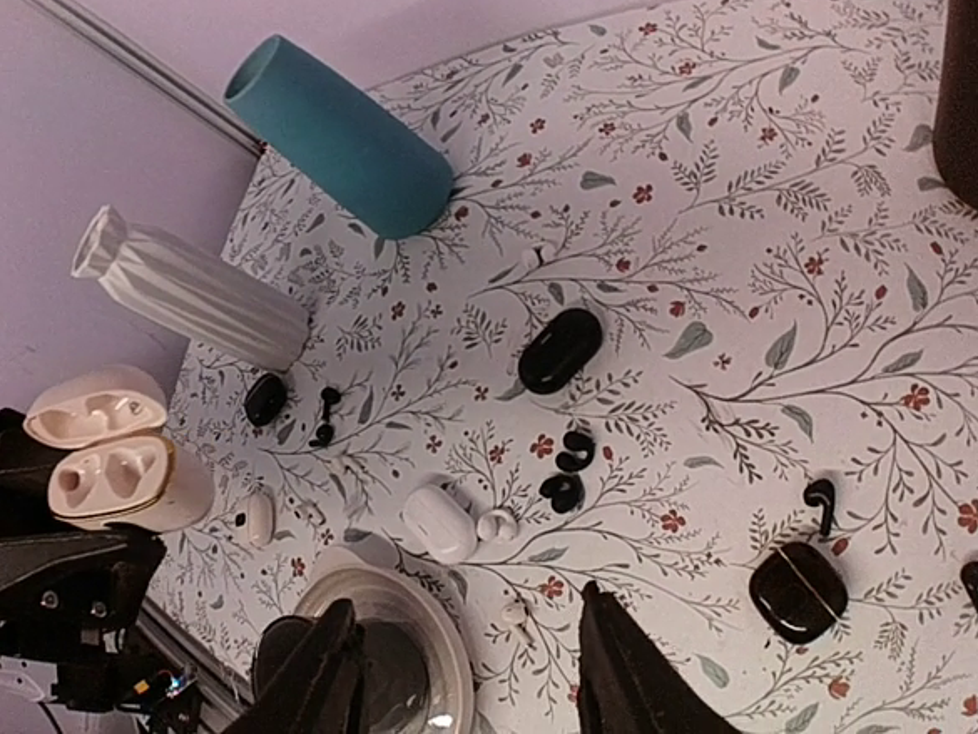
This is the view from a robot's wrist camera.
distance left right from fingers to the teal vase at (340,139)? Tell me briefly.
From here, 0.098 meters to the left.
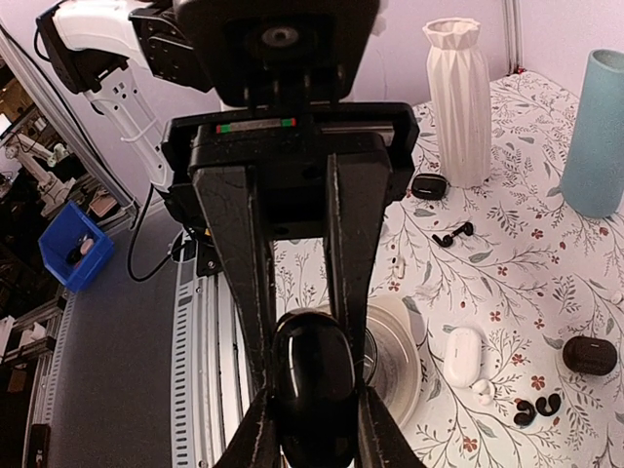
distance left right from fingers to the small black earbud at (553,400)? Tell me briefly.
From here, 0.241 meters to the right.
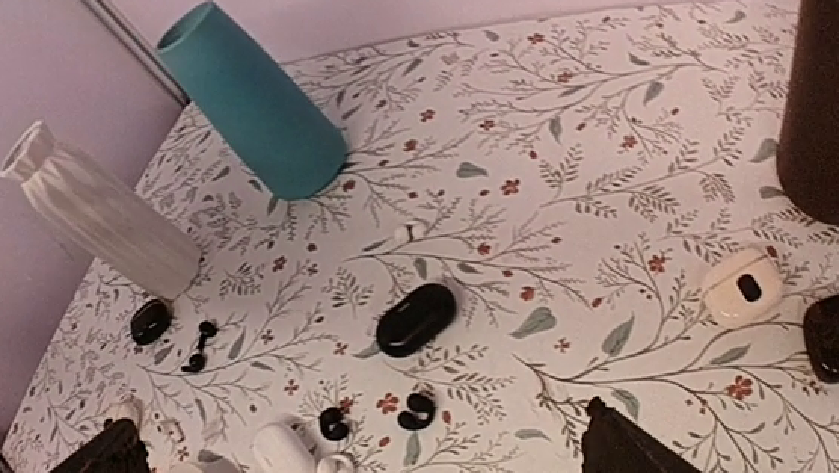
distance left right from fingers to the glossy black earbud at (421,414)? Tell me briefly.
From here, 0.044 meters to the right.
